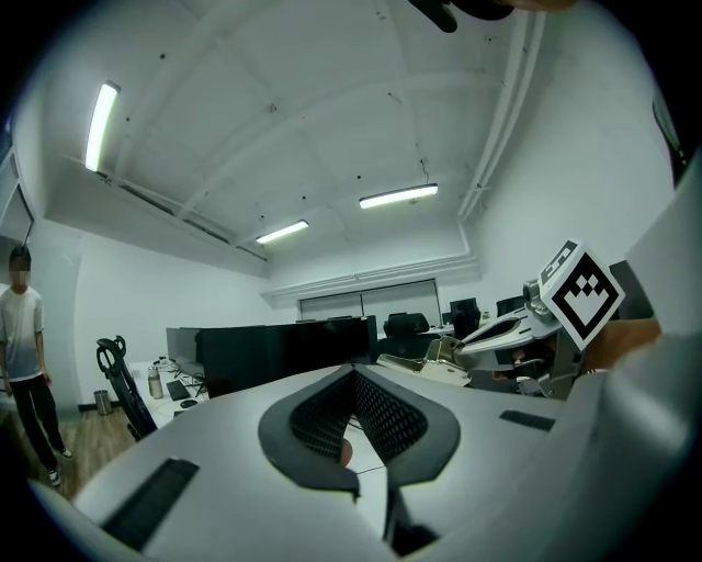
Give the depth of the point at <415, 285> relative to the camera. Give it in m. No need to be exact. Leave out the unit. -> 3.5
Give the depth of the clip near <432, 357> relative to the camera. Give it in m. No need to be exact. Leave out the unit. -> 0.2
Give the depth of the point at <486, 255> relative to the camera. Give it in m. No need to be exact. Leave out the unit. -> 2.7
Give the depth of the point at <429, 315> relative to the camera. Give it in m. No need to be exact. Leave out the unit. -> 3.4
